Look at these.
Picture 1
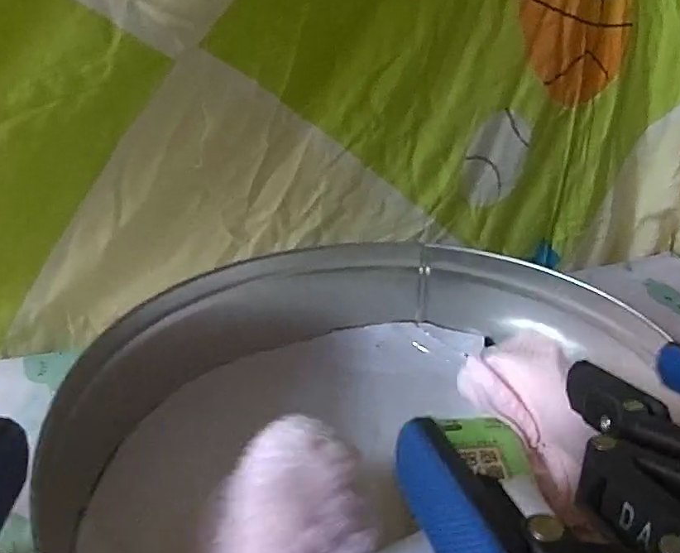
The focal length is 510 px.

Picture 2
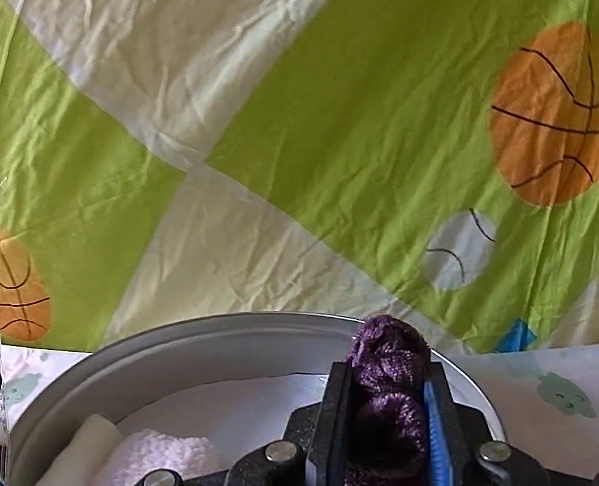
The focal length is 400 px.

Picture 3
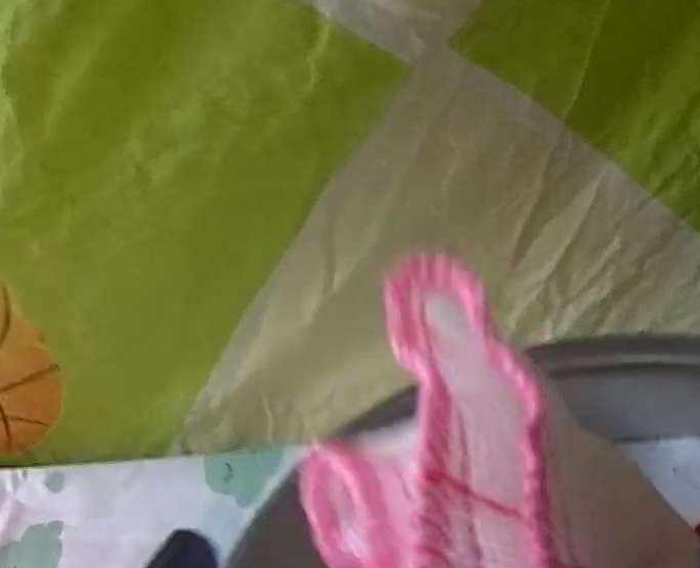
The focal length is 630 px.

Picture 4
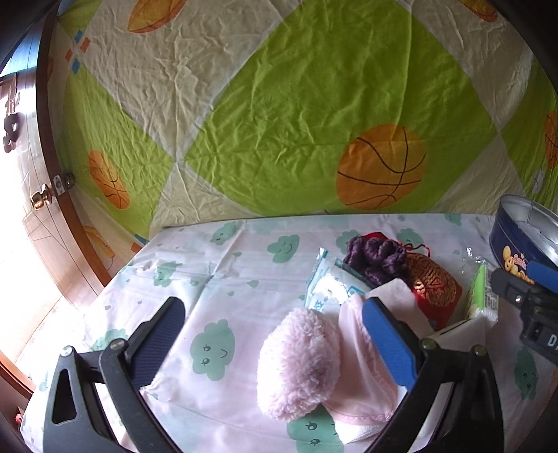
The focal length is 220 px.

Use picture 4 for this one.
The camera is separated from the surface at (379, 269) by 150 millimeters.
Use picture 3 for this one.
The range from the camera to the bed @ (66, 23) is 191 millimeters.
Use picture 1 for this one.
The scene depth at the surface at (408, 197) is 339 millimeters.
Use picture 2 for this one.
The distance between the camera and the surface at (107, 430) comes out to 219 millimeters.
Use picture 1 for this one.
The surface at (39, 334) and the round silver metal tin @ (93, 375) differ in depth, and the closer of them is the round silver metal tin @ (93, 375).
